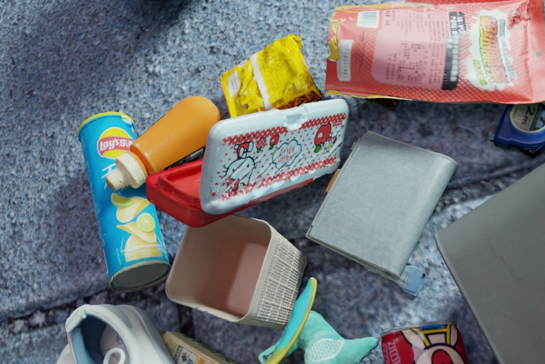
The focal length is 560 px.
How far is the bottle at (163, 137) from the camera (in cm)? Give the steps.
Endpoints: (114, 190), (213, 103)
True size ≈ 15.0 cm
Apparent size = √((213 - 114)² + (190 - 103)²) = 132 px
Depth = focal length × true size / apparent size = 560 × 15.0 / 132 = 63.6 cm
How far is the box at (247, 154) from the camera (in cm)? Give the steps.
Endpoints: (147, 199), (347, 119)
True size ≈ 20.4 cm
Apparent size = √((347 - 147)² + (199 - 119)²) = 215 px
Depth = focal length × true size / apparent size = 560 × 20.4 / 215 = 53.1 cm
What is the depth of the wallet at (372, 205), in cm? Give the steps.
Endpoints: (411, 145), (351, 260)
True size ≈ 12.6 cm
Apparent size = √((411 - 351)² + (260 - 145)²) = 130 px
Depth = focal length × true size / apparent size = 560 × 12.6 / 130 = 54.3 cm
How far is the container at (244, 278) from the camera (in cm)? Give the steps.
Endpoints: (178, 247), (299, 289)
True size ≈ 12.2 cm
Apparent size = √((299 - 178)² + (289 - 247)²) = 128 px
Depth = focal length × true size / apparent size = 560 × 12.2 / 128 = 53.4 cm
